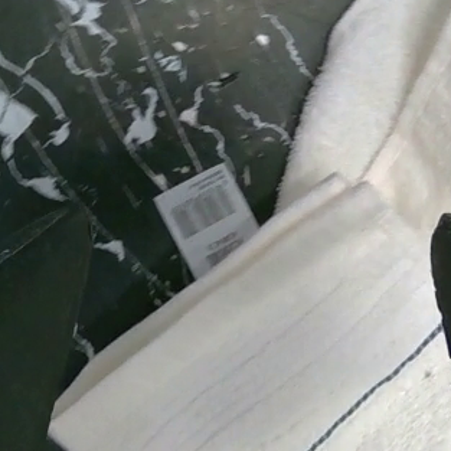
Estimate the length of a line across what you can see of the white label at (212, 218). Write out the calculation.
Actual size ≈ 3.0 cm
Opposite edges: (175, 238), (245, 201)
Size in pixels = √((245 − 175)² + (238 − 201)²) = 79 px
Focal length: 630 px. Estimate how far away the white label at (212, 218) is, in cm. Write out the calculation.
Distance from the camera = focal length × actual size / size in pixels = 630 × 3.0 / 79 = 23.9 cm
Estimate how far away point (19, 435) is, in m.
0.109
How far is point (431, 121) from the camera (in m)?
0.231
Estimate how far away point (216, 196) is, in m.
0.240
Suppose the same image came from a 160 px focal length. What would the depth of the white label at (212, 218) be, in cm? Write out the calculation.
Distance from the camera = focal length × actual size / size in pixels = 160 × 3.0 / 79 = 6.1 cm
